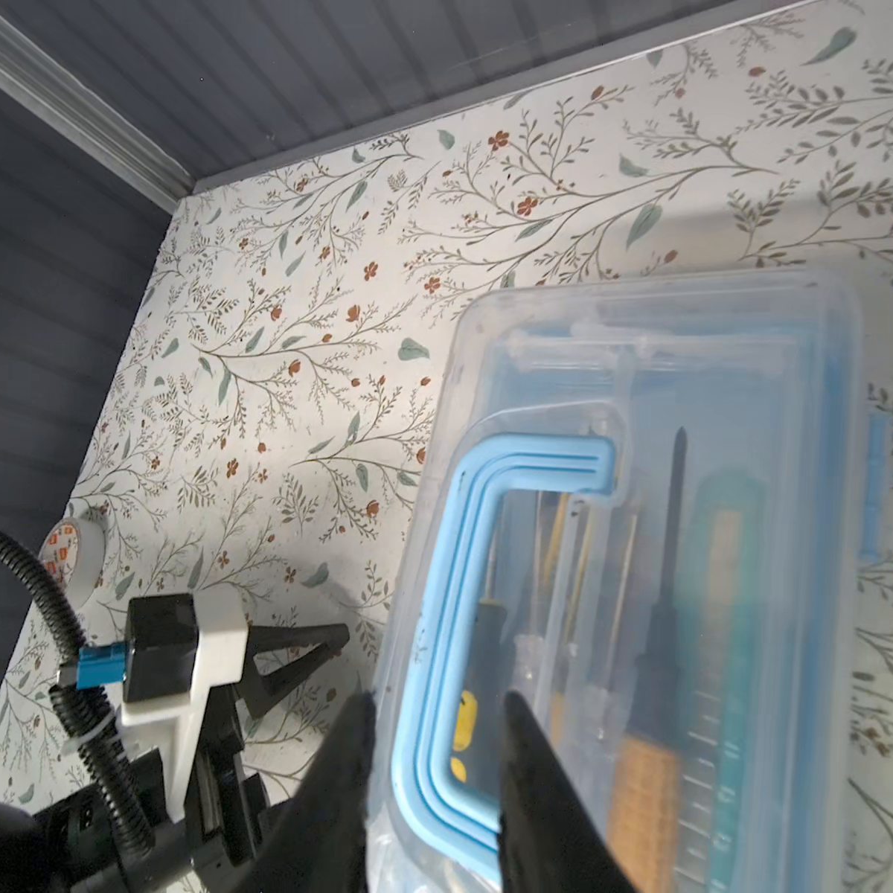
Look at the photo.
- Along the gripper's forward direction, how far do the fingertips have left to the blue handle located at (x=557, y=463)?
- about 8.2 cm
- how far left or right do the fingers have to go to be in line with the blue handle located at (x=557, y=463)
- right: 4.2 cm
